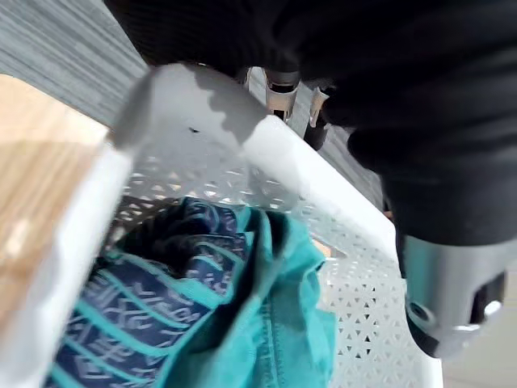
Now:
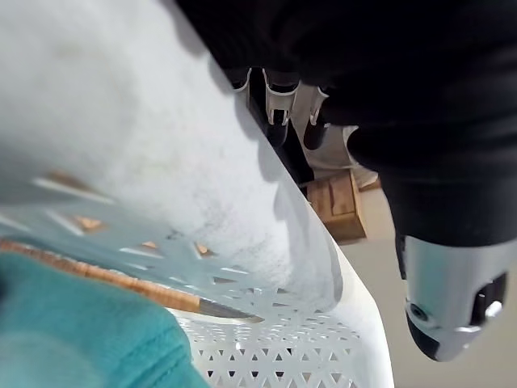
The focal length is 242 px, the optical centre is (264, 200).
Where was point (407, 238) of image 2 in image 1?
on the gripper
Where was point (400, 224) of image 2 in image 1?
on the gripper
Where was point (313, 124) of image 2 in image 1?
on the gripper
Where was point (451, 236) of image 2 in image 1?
on the gripper
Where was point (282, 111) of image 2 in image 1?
on the gripper
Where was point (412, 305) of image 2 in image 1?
on the gripper
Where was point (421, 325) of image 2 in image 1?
on the gripper
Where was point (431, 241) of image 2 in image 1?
on the gripper
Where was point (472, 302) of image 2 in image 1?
on the gripper
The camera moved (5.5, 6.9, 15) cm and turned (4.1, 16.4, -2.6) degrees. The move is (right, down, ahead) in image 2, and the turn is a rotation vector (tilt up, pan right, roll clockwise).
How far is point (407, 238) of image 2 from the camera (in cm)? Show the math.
In image 1: it moves with the camera, so can't triangulate
Depth: about 7.4 cm
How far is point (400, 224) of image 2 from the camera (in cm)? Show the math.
In image 1: it moves with the camera, so can't triangulate
Depth: about 7.2 cm
